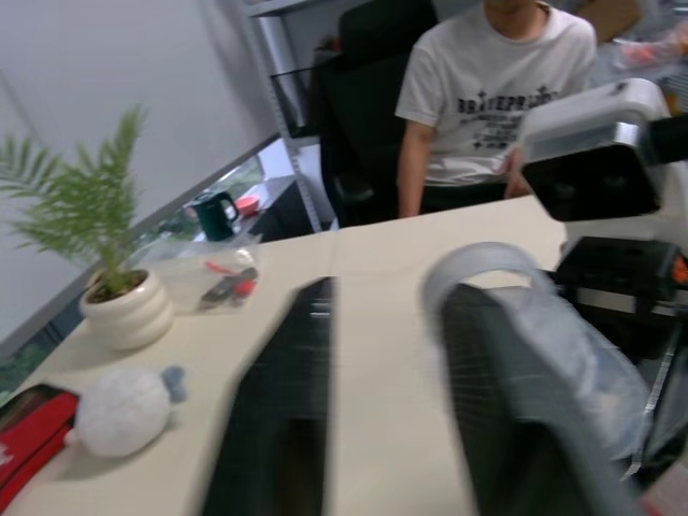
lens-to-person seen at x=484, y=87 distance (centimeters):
103.0
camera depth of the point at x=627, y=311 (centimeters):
15.1
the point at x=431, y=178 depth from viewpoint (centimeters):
113.4
